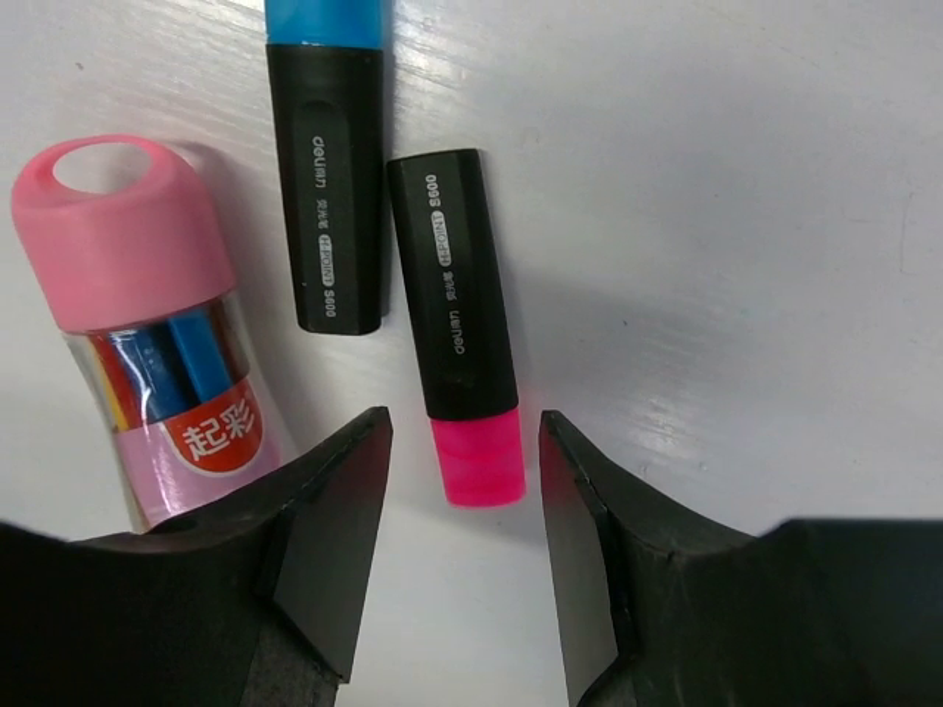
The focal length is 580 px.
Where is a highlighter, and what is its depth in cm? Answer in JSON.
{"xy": [326, 43], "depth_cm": 13.1}
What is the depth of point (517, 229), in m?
0.16
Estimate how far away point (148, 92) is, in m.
0.15
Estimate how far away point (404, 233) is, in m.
0.15
